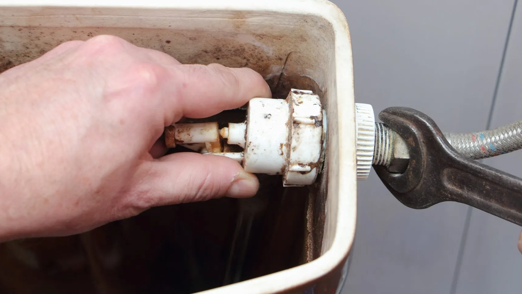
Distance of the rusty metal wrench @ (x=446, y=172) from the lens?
11.1 inches
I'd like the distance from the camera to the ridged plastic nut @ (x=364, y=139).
10.8 inches
